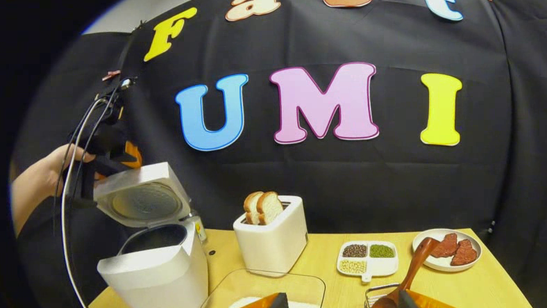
Question: Which of the two, point [339, 92] or the wooden spoon near [405, 279], is further from the camera?
A. point [339, 92] B. the wooden spoon near [405, 279]
Answer: A. point [339, 92]

Question: Quick one: depth of the white toaster near [270, 237]?
A. 232 mm B. 468 mm C. 329 mm D. 665 mm
Answer: B. 468 mm

Question: What's the z-distance of point [466, 61] from the camera?
A. 296 mm B. 85 mm C. 552 mm D. 159 mm
Answer: C. 552 mm

